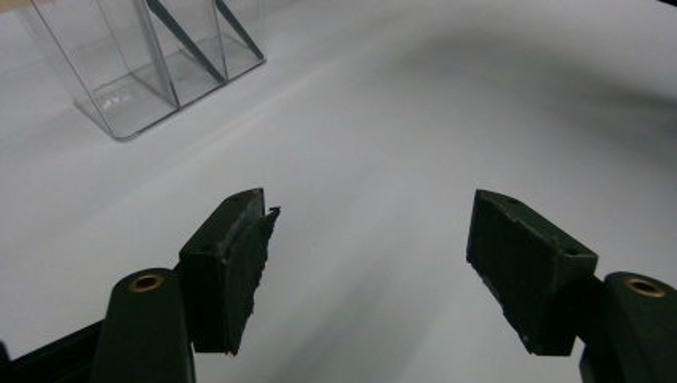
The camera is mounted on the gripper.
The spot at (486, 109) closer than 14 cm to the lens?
no
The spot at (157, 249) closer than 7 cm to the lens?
no
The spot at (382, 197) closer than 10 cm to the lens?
no
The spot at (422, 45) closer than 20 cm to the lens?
no
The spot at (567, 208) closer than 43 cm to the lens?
yes
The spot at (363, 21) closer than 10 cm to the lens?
no
